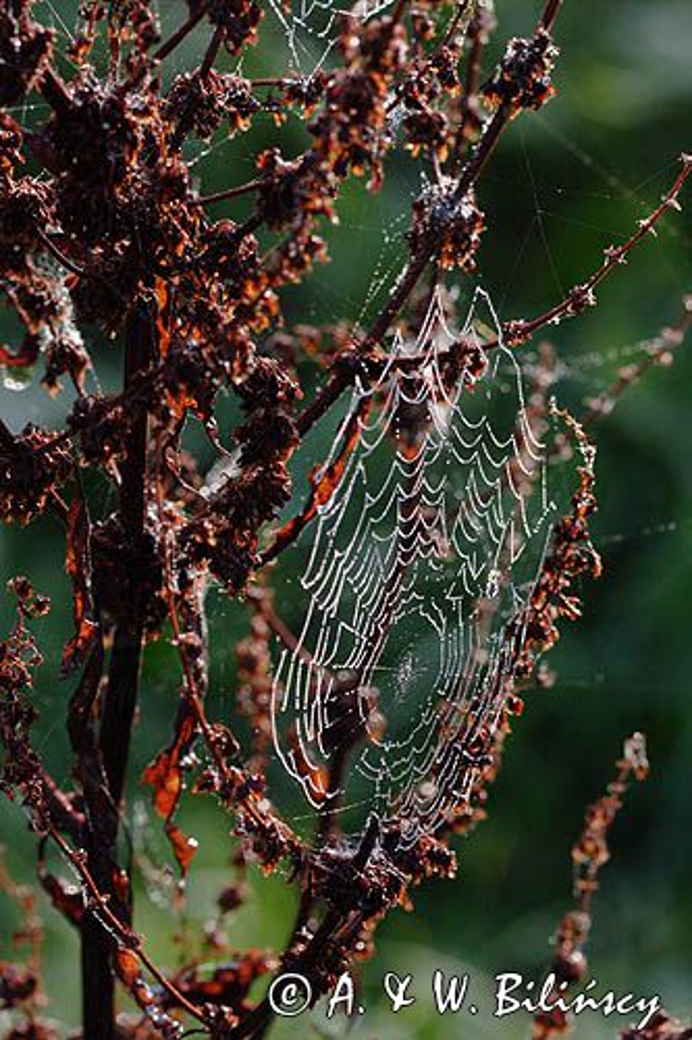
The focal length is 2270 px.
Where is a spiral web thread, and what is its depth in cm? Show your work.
Position in the image: (414, 583)
Opposite edges: (368, 808), (481, 292)
Apparent span = √((481 − 368)² + (808 − 292)²) = 528 px
Real span ≈ 13.0 cm
Distance from the camera = focal length × real span / apparent span = 2270 × 13.0 / 528 = 55.9 cm
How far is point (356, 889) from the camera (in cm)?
40.1
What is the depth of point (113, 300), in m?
0.383
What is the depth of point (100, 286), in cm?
38.2
